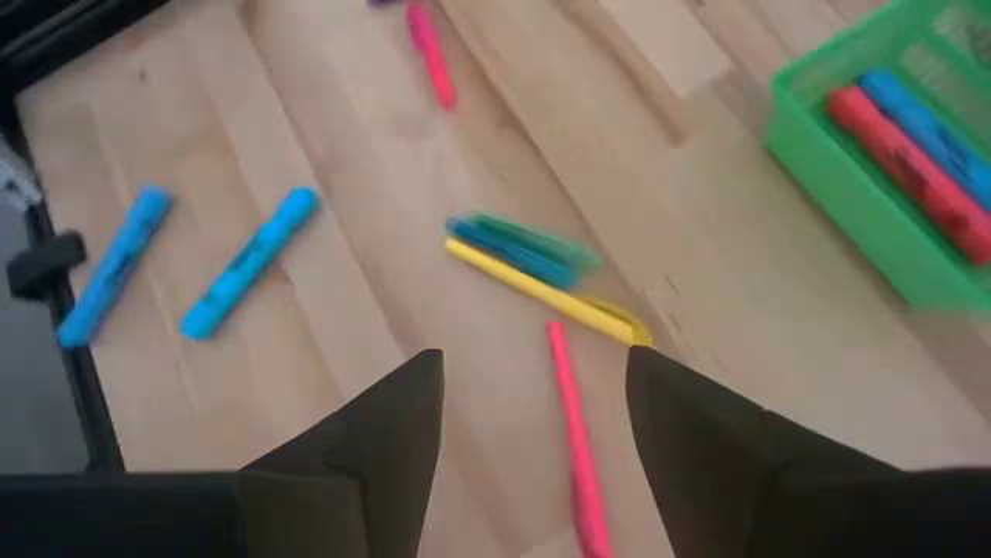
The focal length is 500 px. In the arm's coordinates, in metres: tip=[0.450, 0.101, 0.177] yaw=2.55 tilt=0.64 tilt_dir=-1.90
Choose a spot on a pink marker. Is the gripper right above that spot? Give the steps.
Pink marker: pixel (586, 498)
Where the gripper would land: (572, 396)
Gap right in the image ≈ 0.005 m
Gap up in the image ≈ -0.054 m
Image right, in the arm's axes = (cos(yaw), sin(yaw)) = (cos(2.55), sin(2.55)) = (-0.830, 0.558)
Image up, in the arm's axes = (-sin(yaw), cos(yaw)) = (-0.558, -0.830)
Move = gap right × image right + gap up × image up = 0.005 × (-0.830, 0.558) + (-0.054) × (-0.558, -0.830) = (0.026, 0.048) m
Target = tip + move = (0.450, 0.101) + (0.026, 0.048) = (0.476, 0.149) m
Length of the move = √(0.026² + 0.048²) = 0.055 m
Lined up (within 0.02 m)? 0.055 ≥ 0.02, so no
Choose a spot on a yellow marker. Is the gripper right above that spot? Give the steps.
Yellow marker: pixel (569, 304)
Where the gripper would land: (572, 396)
Gap right in the image ≈ 0.000 m
Gap up in the image ≈ 0.052 m
Image right, in the arm's axes = (cos(yaw), sin(yaw)) = (cos(2.55), sin(2.55)) = (-0.830, 0.558)
Image up, in the arm's axes = (-sin(yaw), cos(yaw)) = (-0.558, -0.830)
Move = gap right × image right + gap up × image up = 0.000 × (-0.830, 0.558) + 0.052 × (-0.558, -0.830) = (-0.029, -0.043) m
Target = tip + move = (0.450, 0.101) + (-0.029, -0.043) = (0.421, 0.058) m
Length of the move = √((-0.029)² + (-0.043)²) = 0.052 m
Lined up (within 0.02 m)? 0.052 ≥ 0.02, so no
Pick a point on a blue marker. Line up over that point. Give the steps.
Blue marker: pixel (211, 309)
Where the gripper would land: (572, 396)
Gap right in the image ≈ -0.227 m
Gap up in the image ≈ 0.055 m
Image right, in the arm's axes = (cos(yaw), sin(yaw)) = (cos(2.55), sin(2.55)) = (-0.830, 0.558)
Image up, in the arm's axes = (-sin(yaw), cos(yaw)) = (-0.558, -0.830)
Move = gap right × image right + gap up × image up = -0.227 × (-0.830, 0.558) + 0.055 × (-0.558, -0.830) = (0.158, -0.172) m
Target = tip + move = (0.450, 0.101) + (0.158, -0.172) = (0.608, -0.071) m
Length of the move = √(0.158² + (-0.172)²) = 0.234 m
Lined up before moving (within 0.02 m)? 0.234 ≥ 0.02, so no
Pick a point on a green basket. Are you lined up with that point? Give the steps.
Green basket: pixel (923, 37)
Where the gripper would land: (572, 396)
Gap right in the image ≈ 0.200 m
Gap up in the image ≈ 0.191 m
Image right, in the arm's axes = (cos(yaw), sin(yaw)) = (cos(2.55), sin(2.55)) = (-0.830, 0.558)
Image up, in the arm's axes = (-sin(yaw), cos(yaw)) = (-0.558, -0.830)
Move = gap right × image right + gap up × image up = 0.200 × (-0.830, 0.558) + 0.191 × (-0.558, -0.830) = (-0.273, -0.047) m
Target = tip + move = (0.450, 0.101) + (-0.273, -0.047) = (0.177, 0.054) m
Length of the move = √((-0.273)² + (-0.047)²) = 0.277 m
Lined up (within 0.02 m)? 0.277 ≥ 0.02, so no
